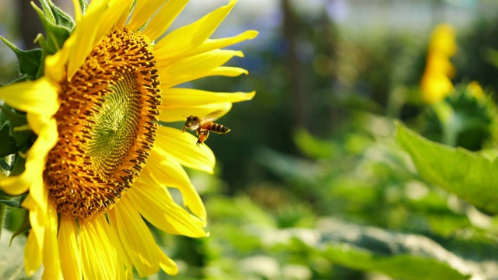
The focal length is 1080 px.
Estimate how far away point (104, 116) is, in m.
0.350
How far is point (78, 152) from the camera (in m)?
0.340
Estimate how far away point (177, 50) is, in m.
0.362
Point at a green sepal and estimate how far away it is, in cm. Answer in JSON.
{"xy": [22, 226], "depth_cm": 32.3}
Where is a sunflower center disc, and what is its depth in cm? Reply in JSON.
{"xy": [104, 125], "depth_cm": 35.1}
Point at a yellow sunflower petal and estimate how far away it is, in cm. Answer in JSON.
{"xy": [204, 46], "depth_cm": 36.2}
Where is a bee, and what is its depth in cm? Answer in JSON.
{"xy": [205, 126], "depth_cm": 37.8}
